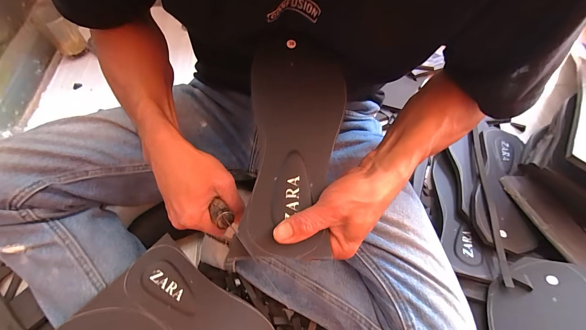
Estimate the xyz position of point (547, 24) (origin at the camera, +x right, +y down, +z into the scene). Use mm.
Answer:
(206, -114, 222)

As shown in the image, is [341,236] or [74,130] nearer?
[341,236]

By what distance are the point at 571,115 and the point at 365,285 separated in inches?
17.06

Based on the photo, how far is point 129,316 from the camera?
1.029 feet

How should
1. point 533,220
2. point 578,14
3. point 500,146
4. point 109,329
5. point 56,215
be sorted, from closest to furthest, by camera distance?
1. point 578,14
2. point 109,329
3. point 56,215
4. point 533,220
5. point 500,146

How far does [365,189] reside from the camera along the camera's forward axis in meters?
0.24

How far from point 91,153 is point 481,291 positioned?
551 millimetres

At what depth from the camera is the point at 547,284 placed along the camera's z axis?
1.152ft

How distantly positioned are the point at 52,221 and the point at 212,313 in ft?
0.73

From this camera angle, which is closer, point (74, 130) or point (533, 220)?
point (74, 130)

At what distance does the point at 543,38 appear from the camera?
22.8 centimetres

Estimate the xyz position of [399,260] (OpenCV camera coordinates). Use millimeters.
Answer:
(123, 110, 313)

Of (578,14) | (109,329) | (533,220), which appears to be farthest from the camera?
(533,220)

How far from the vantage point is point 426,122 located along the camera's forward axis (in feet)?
0.93

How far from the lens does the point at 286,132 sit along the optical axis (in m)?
0.28

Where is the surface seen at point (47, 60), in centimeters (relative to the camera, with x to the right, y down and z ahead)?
(-59.2, -25.1, 64.8)

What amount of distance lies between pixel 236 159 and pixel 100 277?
0.22m

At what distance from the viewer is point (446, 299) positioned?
0.956 feet

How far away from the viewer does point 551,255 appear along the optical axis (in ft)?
1.25

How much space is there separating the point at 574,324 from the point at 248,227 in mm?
393

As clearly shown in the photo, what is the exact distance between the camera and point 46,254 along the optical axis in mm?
315

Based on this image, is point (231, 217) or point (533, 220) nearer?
point (231, 217)

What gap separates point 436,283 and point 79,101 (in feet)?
2.52
